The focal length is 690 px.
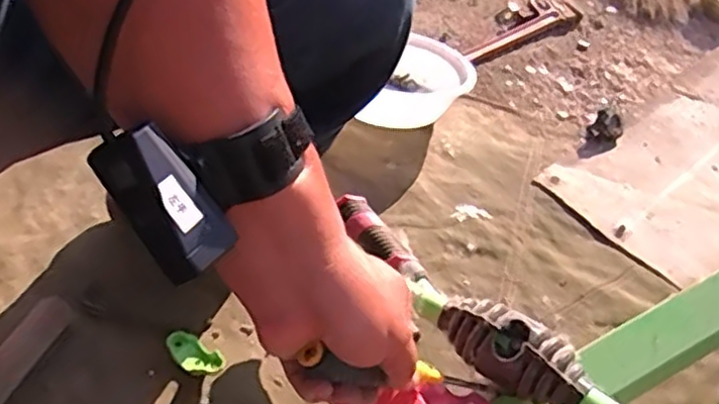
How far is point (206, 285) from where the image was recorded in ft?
2.67

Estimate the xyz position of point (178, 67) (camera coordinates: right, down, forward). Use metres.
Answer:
(-0.082, -0.062, 0.326)

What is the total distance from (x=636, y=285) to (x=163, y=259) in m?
0.73

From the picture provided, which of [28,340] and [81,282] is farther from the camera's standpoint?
[81,282]

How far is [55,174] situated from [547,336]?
691 millimetres

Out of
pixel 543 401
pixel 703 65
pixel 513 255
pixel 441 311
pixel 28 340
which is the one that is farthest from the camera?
pixel 703 65

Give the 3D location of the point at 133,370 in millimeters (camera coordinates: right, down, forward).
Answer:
(-229, 173, 751)

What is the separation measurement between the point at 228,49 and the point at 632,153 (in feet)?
3.07

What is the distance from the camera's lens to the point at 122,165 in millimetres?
316

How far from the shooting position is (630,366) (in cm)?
54.4

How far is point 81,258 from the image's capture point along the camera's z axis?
82.3 centimetres

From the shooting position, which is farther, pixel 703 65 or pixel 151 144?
pixel 703 65

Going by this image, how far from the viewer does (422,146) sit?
107.8cm

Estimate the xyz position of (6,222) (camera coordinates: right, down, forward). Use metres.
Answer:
(-0.407, 0.023, 0.861)

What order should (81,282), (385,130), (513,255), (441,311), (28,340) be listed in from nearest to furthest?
(441,311), (28,340), (81,282), (513,255), (385,130)

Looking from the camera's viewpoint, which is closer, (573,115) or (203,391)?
(203,391)

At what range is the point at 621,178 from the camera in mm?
1069

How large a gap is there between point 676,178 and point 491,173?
0.32 metres

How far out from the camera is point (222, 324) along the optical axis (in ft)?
2.63

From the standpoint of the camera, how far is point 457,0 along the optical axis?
1.48 m

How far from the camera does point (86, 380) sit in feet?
2.42

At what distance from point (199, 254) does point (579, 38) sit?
1.26 metres

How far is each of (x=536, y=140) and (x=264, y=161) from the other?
2.796 feet
